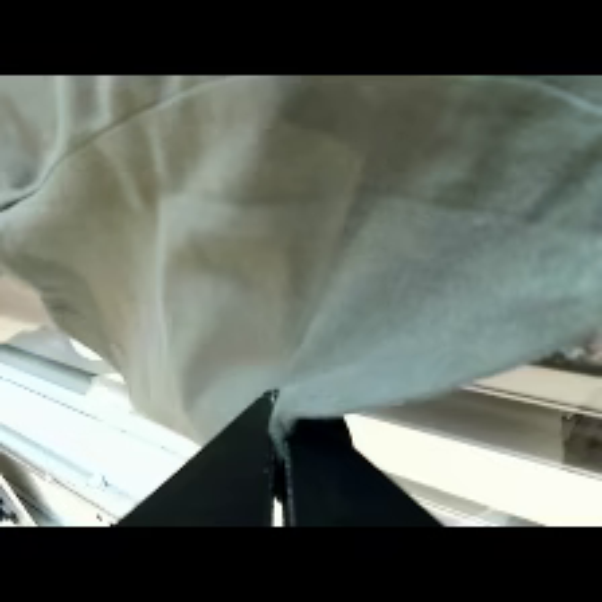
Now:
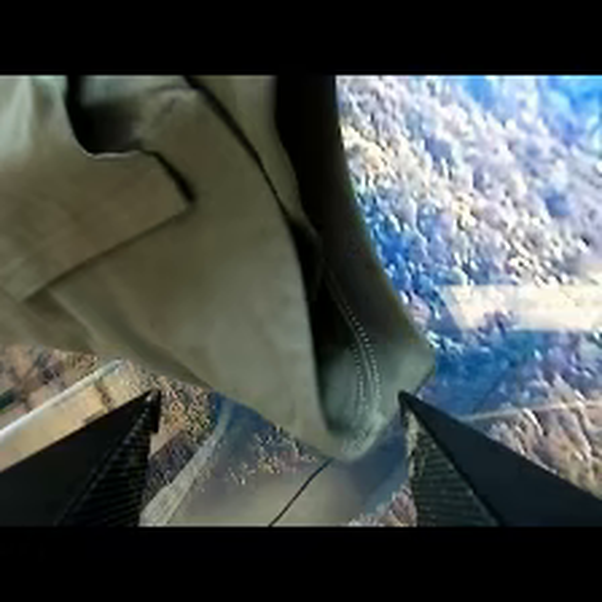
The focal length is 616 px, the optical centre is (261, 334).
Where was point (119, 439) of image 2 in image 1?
on the gripper
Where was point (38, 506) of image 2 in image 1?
on the gripper
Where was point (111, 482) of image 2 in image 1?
on the gripper
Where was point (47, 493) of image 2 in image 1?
on the gripper
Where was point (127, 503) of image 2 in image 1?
on the gripper
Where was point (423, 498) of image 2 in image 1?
on the gripper
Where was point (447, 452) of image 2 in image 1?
on the gripper
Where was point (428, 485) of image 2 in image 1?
on the gripper
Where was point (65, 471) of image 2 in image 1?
on the gripper
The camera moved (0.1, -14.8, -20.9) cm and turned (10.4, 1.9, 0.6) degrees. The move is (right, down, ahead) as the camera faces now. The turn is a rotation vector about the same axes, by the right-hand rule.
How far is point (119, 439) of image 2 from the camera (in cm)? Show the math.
Match in image 1: it moves with the camera, so can't triangulate
Depth by eye ~ 13.4 cm
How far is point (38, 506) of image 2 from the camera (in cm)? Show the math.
Match in image 1: it moves with the camera, so can't triangulate
Depth by eye ~ 10.4 cm
